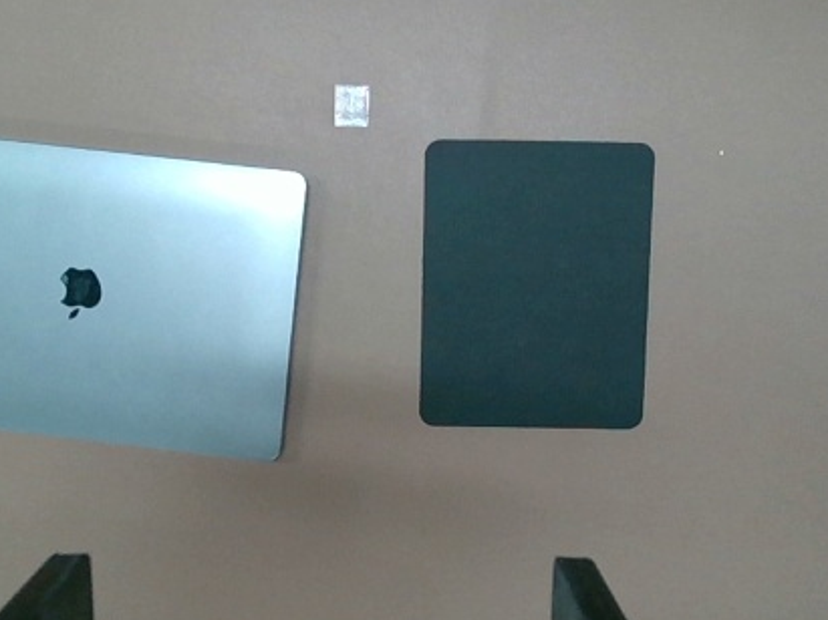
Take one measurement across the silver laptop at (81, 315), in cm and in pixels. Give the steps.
True size ≈ 20.8 cm
Edge pixels: (69, 435), (99, 151)
Size in pixels = √((99 - 69)² + (435 - 151)²) = 286 px
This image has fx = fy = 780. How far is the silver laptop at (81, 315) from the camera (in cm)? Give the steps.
Depth = focal length · true size / size in pixels = 780 · 20.8 / 286 = 56.7 cm
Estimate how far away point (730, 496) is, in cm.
57.4
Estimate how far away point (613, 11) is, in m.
0.547
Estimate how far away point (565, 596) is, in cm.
14.2
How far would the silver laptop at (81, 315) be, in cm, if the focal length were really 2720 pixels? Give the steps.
Depth = focal length · true size / size in pixels = 2720 · 20.8 / 286 = 197.8 cm
